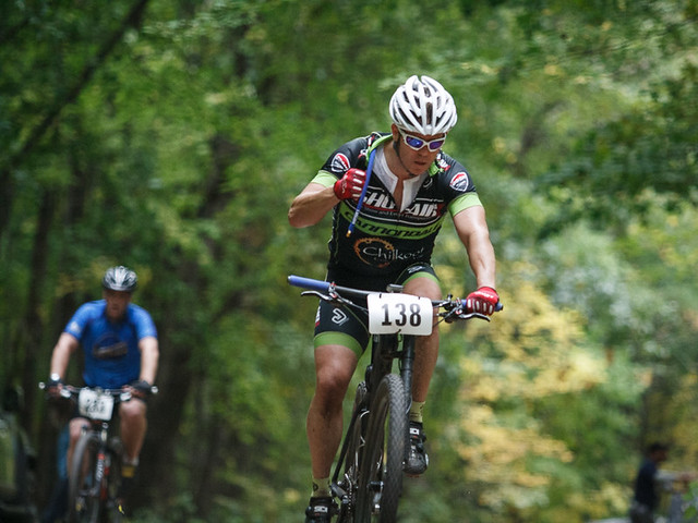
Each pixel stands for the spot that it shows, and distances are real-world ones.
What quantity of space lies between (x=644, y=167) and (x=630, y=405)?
1582 inches

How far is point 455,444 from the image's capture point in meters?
45.5

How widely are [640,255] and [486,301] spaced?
150 feet

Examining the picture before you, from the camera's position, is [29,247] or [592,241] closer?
[29,247]

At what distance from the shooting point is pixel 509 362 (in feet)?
153

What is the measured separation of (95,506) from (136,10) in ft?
30.4

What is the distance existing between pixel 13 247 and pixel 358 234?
1057 inches

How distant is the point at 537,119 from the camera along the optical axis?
47594 mm

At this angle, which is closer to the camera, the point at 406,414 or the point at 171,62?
the point at 406,414

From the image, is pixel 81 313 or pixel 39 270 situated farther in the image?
pixel 39 270

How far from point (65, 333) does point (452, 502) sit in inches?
1282

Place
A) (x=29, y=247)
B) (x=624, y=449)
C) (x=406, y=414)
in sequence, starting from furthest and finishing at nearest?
(x=624, y=449) → (x=29, y=247) → (x=406, y=414)

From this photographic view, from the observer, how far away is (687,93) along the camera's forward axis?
833 inches

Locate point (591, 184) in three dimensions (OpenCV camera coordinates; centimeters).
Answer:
(272, -86, 2352)

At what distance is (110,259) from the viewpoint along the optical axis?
3234 centimetres

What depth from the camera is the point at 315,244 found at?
121 feet

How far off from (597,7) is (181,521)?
1774 centimetres

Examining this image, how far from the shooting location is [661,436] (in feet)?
208

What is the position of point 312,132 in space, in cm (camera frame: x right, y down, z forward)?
(-54, -192, 3114)

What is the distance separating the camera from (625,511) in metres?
56.9

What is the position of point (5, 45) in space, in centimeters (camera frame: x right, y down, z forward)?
(-369, -233, 2258)

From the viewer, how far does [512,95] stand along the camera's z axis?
32969 mm

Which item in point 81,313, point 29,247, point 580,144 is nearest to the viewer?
point 81,313
